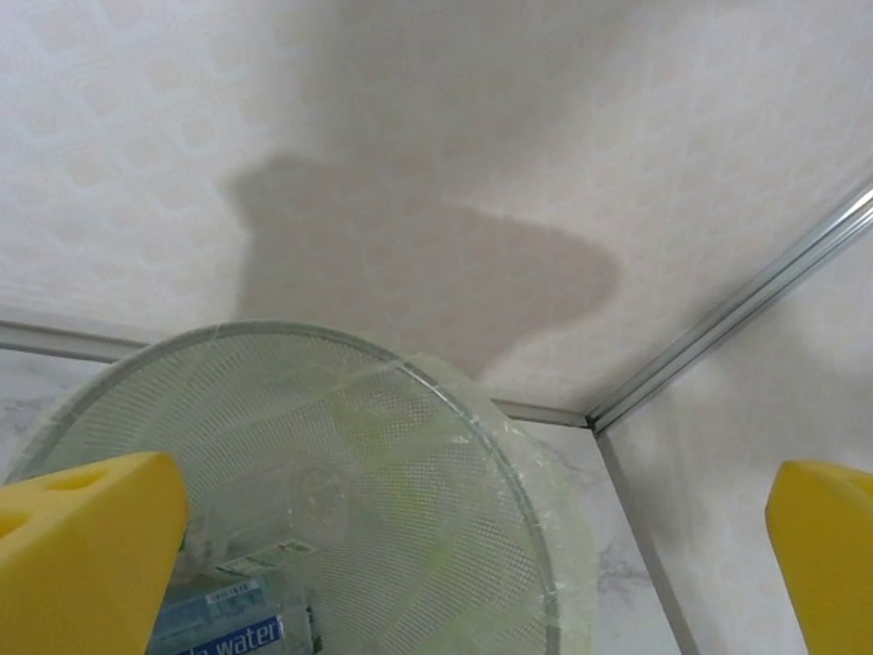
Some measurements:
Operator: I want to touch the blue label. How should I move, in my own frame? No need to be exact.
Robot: Left: 142 millimetres / down: 296 millimetres / forward: 148 millimetres.
